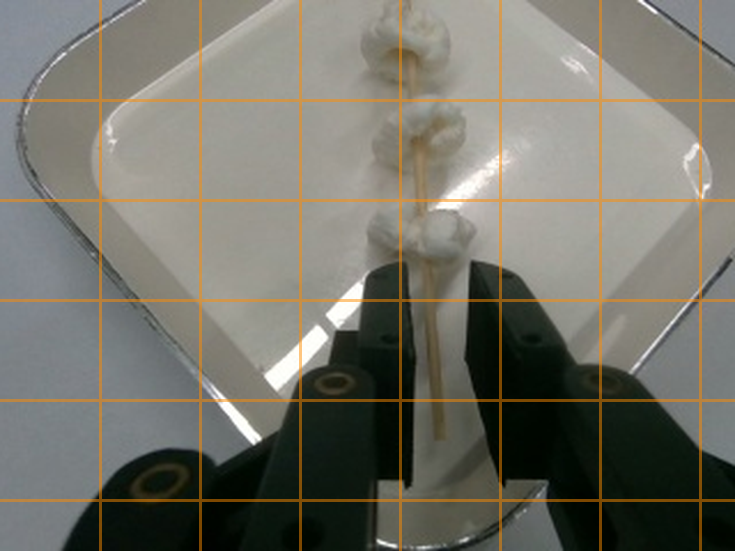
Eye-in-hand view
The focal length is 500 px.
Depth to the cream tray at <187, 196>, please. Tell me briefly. Looks like 13.2 centimetres.
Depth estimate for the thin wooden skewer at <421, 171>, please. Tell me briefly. Roughly 12.5 centimetres from the viewpoint.
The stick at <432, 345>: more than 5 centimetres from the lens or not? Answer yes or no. Yes
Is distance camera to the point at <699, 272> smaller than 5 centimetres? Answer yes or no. No
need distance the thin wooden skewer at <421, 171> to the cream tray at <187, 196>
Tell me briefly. About 6.1 centimetres, straight-line.
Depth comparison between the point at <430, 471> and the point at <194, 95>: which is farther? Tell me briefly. The point at <194, 95>, by depth.
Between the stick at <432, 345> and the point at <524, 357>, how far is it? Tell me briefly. Somewhere around 5.2 centimetres.
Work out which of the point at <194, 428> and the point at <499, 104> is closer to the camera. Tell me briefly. Closer: the point at <194, 428>
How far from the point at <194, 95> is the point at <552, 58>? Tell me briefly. They're about 10.6 centimetres apart.
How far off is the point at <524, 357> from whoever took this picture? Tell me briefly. The camera is 6.8 centimetres from the point at <524, 357>.
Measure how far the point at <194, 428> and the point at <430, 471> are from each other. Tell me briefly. Best guess: 5.5 centimetres.
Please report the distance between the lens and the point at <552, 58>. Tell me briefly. Close to 14.7 centimetres.
